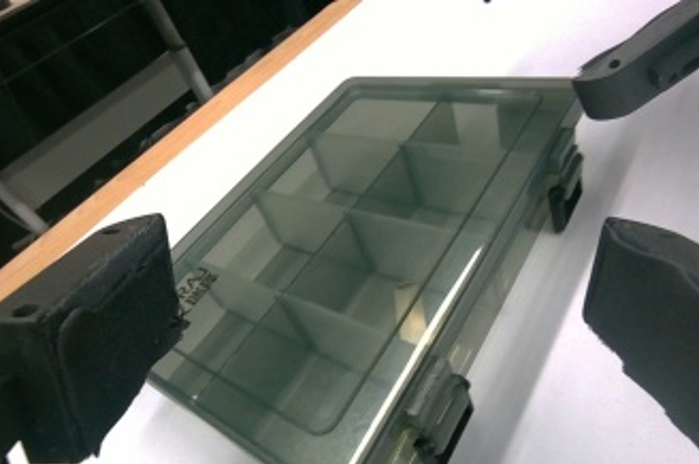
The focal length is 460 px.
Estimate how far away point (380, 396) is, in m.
0.131
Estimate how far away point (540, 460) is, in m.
0.148
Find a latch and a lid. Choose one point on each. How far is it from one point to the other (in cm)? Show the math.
Latch: at (440, 409), depth ≈ 13.8 cm
Lid: at (327, 262), depth ≈ 19.5 cm
Gap across the image ≈ 5.6 cm
Depth gap = 19.5 - 13.8 = 5.7 cm
Straight-line distance = sqrt(gap across the image^2 + depth gap^2) = sqrt(5.6^2 + 5.7^2) = 8.0 cm
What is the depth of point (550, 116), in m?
0.192
